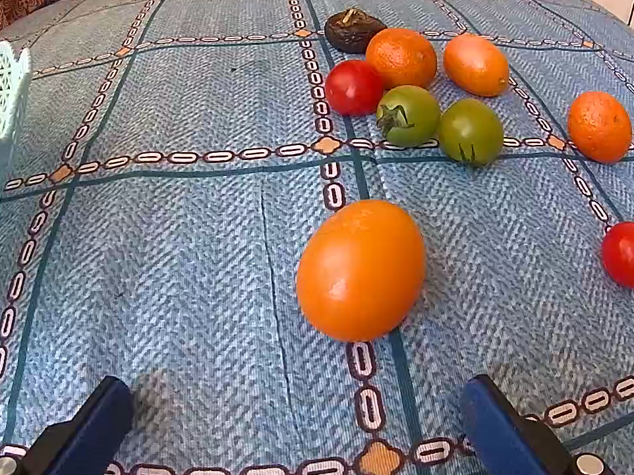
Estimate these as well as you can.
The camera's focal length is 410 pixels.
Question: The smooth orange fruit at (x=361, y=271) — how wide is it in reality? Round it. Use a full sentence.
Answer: The smooth orange fruit at (x=361, y=271) is approximately 3 centimeters in width.

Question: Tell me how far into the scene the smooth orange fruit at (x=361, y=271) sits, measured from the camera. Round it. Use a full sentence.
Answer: From the viewpoint of this photo, the smooth orange fruit at (x=361, y=271) is 10 centimeters away.

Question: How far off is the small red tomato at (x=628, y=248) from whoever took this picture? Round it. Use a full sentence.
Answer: The camera sees the small red tomato at (x=628, y=248) at a depth of 12 centimeters.

